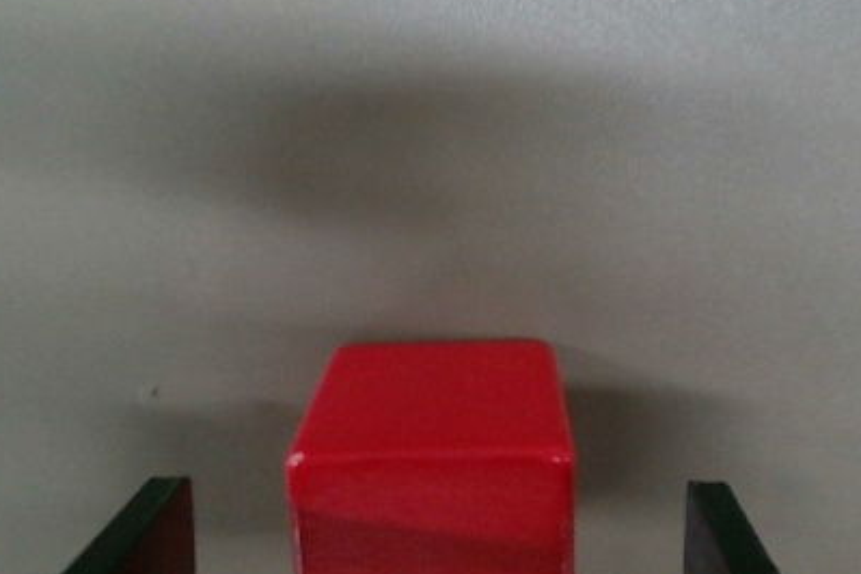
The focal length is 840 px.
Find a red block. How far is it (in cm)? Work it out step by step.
Location: (432, 454)
Edge pixels: (295, 519), (573, 513)
Size in the image = √((573 − 295)² + (519 − 513)²) = 278 px
Real size ≈ 4.4 cm
Distance from the camera = focal length × real size ÷ size in the image = 840 × 4.4 ÷ 278 = 13.3 cm
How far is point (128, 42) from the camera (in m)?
0.163
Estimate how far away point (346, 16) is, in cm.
16.3
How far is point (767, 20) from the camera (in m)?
0.165
